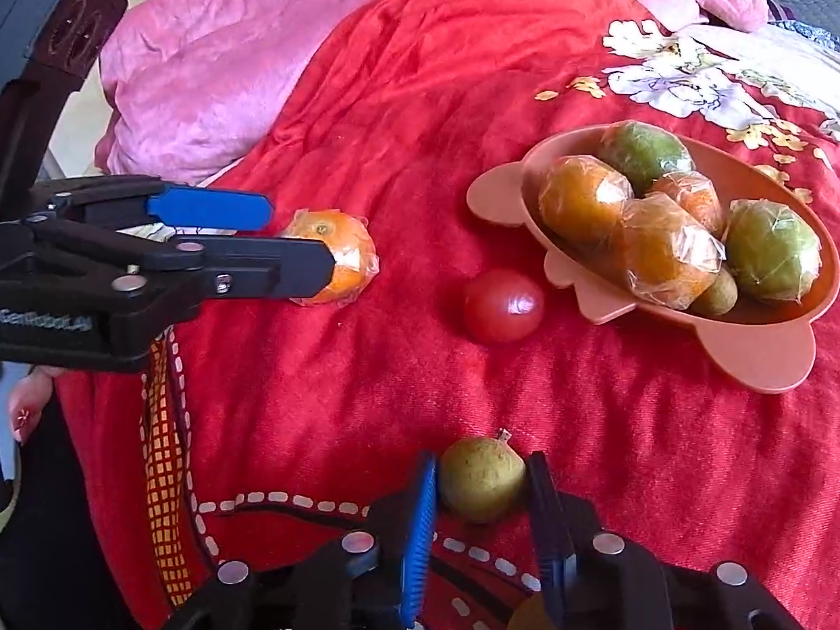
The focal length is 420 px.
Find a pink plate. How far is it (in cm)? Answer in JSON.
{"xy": [776, 362], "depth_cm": 10.8}
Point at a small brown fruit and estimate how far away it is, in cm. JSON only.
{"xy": [482, 484], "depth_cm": 10.7}
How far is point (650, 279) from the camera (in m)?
0.120
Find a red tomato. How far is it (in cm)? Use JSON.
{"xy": [502, 305], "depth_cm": 13.9}
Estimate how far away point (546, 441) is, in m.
0.125
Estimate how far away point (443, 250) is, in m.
0.172
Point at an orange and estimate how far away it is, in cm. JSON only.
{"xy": [345, 254], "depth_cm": 15.3}
